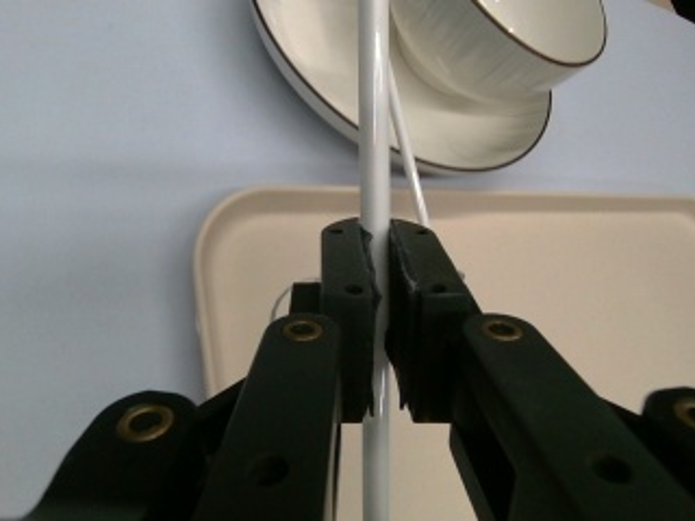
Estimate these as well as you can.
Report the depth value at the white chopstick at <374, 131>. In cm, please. 11.4
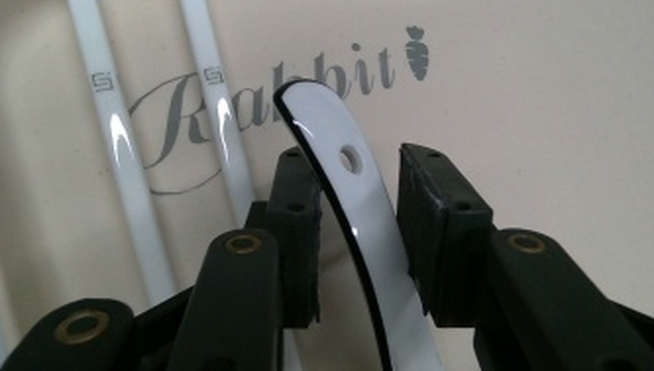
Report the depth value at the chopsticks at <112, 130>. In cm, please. 10.8
